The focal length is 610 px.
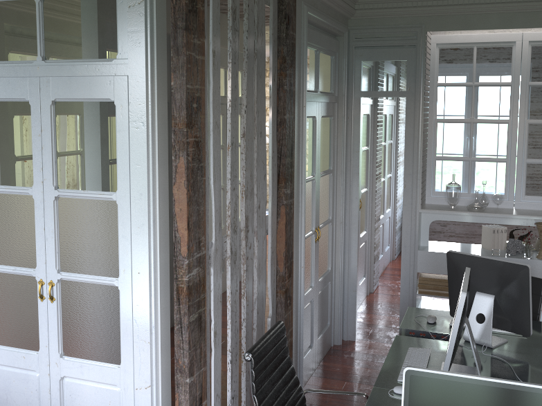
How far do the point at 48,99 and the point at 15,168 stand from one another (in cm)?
43

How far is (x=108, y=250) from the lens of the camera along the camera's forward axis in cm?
307

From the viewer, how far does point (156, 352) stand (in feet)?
10.0

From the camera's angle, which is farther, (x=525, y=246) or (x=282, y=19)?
(x=525, y=246)

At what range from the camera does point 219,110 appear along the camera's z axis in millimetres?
2904

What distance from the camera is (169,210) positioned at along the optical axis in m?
5.61

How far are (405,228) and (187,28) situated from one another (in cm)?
320

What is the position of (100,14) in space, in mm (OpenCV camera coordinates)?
(-813, -900, 2903)

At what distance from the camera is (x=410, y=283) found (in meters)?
5.19

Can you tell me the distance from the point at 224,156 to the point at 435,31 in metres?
2.70

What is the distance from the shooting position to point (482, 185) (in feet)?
17.2

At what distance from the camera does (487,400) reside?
188 cm

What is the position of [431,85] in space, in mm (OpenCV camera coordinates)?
(1386, -1015, 5229)

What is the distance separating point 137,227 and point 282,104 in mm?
1242

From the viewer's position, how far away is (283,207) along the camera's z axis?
378 cm

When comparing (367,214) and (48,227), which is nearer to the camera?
(48,227)

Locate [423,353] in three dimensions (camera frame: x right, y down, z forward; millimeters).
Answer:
(809, 796, 3282)

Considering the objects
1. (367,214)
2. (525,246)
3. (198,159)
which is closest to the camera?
(198,159)

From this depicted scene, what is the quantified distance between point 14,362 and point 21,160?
1095mm

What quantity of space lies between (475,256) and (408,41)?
2.18 m

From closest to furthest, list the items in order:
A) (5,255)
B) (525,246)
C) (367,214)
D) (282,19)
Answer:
1. (5,255)
2. (282,19)
3. (525,246)
4. (367,214)

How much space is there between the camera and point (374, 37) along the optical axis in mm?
5018
